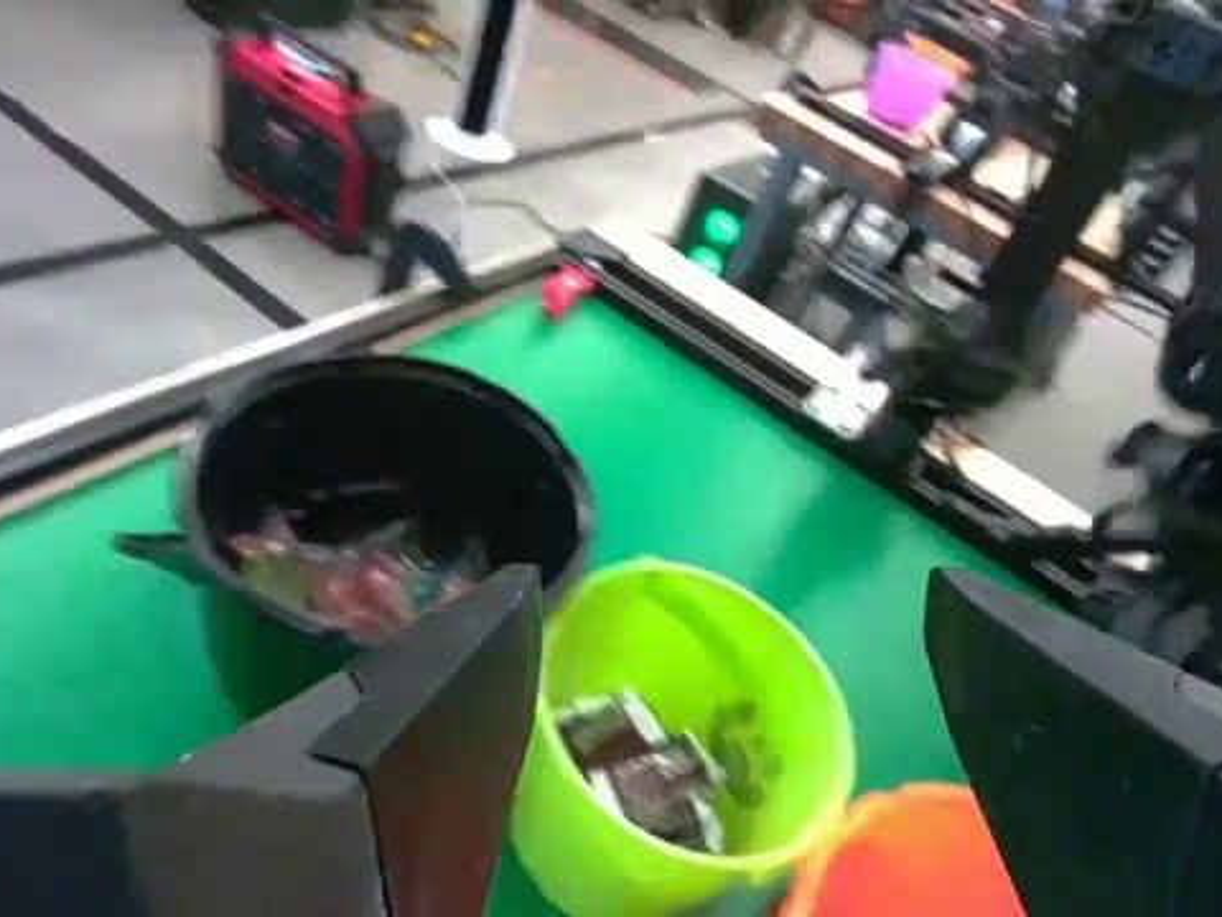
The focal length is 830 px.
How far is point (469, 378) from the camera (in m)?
0.431
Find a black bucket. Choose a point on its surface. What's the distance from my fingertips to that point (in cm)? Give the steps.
Where the fingertips would meet: pixel (746, 610), depth ≈ 11.0 cm
Black bucket: pixel (362, 441), depth ≈ 44.0 cm
Ahead = object depth - fingertip depth = 44.0 - 11.0 = 33.0 cm
Right of the fingertips ≈ -17.4 cm
Down from the fingertips ≈ -3.2 cm
Total distance = √(ahead² + right² + down²) = √(33.0² + (-17.4)² + (-3.2)²) = 37.4 cm
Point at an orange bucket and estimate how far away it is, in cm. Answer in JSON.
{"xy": [905, 862], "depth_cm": 35.8}
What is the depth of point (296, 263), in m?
2.172
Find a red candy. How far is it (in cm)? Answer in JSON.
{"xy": [566, 284], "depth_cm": 77.9}
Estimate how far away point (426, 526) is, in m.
0.478
